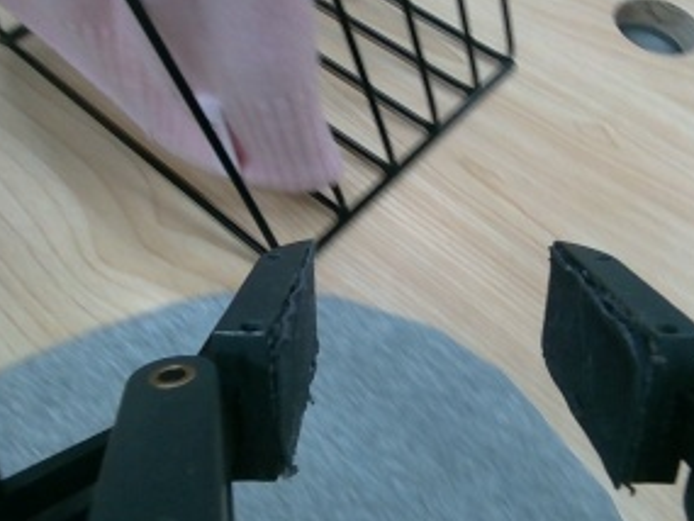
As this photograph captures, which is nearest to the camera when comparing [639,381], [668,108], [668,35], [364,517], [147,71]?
[639,381]

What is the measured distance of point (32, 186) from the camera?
8.68 inches

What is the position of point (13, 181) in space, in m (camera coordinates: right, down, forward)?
(-0.134, -0.032, 0.222)

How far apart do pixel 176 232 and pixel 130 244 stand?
0.057 feet

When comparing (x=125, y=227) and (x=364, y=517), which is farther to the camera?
(x=125, y=227)

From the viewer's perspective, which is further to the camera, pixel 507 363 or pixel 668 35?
pixel 668 35

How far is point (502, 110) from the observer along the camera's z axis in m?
0.24

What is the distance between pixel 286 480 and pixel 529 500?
0.244ft

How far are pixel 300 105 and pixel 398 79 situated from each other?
98 millimetres

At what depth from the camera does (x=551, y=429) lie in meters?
0.17

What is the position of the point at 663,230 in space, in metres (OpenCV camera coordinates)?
(0.133, -0.013, 0.213)

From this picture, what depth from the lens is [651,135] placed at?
23.8cm

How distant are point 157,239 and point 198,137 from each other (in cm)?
4.3

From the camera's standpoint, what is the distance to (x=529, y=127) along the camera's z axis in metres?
0.24

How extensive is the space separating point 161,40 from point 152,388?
12.2 centimetres

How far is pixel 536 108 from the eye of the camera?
0.24m

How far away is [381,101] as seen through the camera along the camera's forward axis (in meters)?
0.24

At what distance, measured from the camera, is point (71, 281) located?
20.0 centimetres

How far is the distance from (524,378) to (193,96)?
14.4cm

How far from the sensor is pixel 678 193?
0.728ft

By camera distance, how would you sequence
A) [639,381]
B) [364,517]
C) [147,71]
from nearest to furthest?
[639,381] < [364,517] < [147,71]

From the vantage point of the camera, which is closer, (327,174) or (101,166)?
(327,174)

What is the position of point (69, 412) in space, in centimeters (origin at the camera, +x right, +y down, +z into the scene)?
(-8.6, 4.7, 17.1)
